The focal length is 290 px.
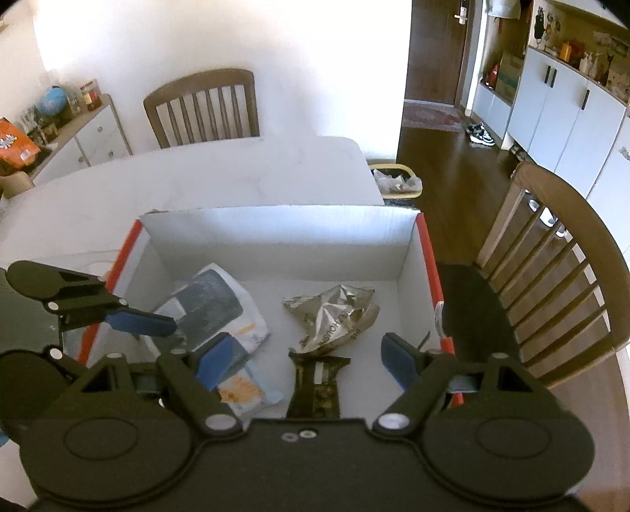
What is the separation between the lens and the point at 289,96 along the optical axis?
1052 mm

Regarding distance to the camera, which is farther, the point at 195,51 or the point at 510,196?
the point at 195,51

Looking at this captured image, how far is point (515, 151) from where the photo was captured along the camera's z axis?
5.961 feet

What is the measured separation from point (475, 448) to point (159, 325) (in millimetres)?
211

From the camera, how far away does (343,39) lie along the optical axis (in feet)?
2.789

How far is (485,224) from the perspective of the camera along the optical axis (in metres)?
1.445

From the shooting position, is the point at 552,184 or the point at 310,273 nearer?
the point at 310,273

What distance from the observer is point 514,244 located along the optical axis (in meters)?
0.585

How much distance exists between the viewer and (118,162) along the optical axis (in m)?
0.561

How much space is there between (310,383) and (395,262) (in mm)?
150

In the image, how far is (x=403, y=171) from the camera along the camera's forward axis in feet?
4.086

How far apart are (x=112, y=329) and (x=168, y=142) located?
3.638 feet

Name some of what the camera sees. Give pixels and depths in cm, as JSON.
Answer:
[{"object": "dark flat packet", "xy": [315, 390], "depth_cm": 23.1}, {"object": "white-and-grey pouch", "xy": [213, 303], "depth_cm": 26.5}, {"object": "white table", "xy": [236, 173], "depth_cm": 47.9}, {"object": "bin", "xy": [398, 181], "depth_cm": 118.9}, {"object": "white cardboard box", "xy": [276, 232], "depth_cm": 27.6}, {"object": "crumpled silver-brown wrapper", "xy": [335, 315], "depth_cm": 25.7}]

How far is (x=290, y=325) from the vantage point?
11.85 inches

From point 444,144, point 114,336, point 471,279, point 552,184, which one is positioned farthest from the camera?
point 444,144

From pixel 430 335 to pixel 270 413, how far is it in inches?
6.15

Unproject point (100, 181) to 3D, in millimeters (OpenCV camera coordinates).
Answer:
(-469, -199, 522)

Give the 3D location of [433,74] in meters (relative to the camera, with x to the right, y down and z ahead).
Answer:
(1.200, -1.871, 2.166)
